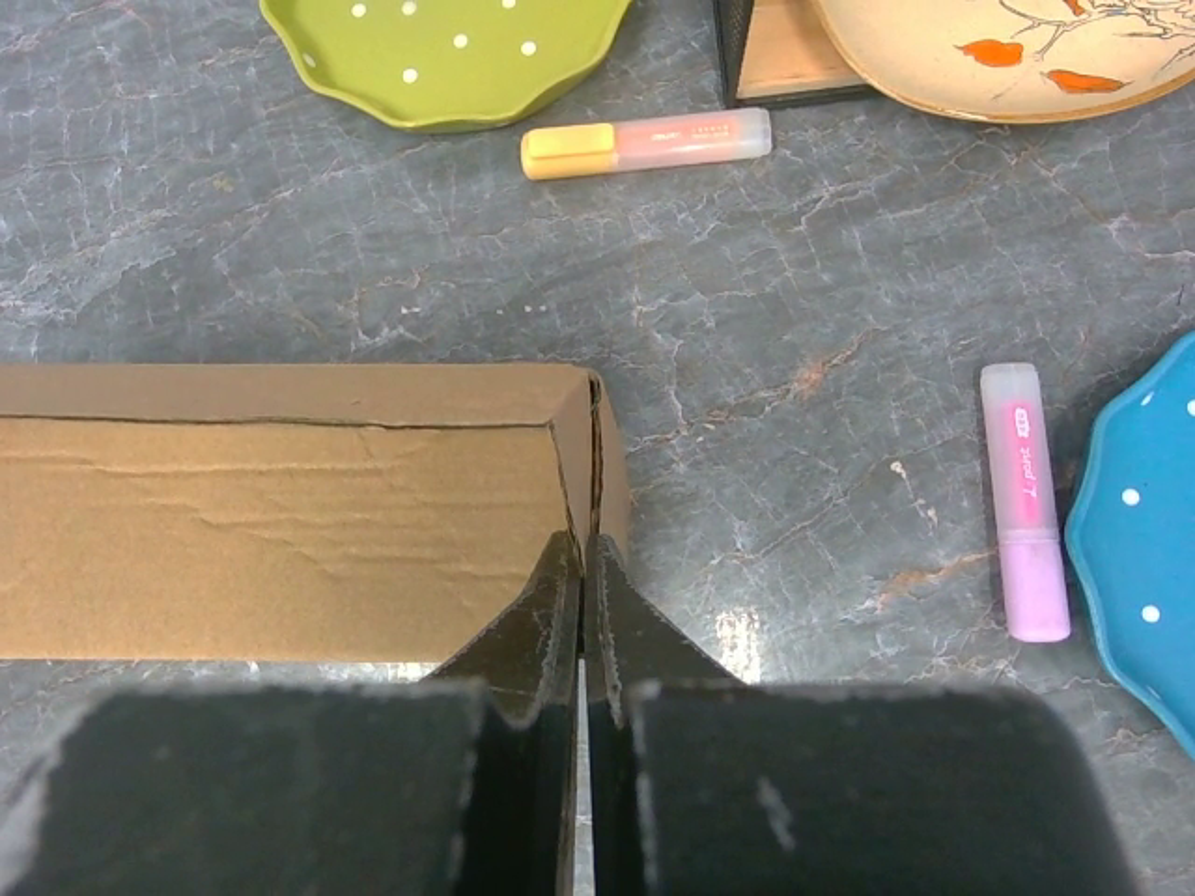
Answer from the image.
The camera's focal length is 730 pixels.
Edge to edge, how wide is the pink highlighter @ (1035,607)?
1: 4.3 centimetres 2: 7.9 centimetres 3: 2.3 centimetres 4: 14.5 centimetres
3
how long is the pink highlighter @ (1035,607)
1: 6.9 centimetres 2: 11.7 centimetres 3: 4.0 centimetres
2
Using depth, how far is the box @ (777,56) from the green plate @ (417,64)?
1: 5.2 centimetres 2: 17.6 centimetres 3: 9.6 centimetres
2
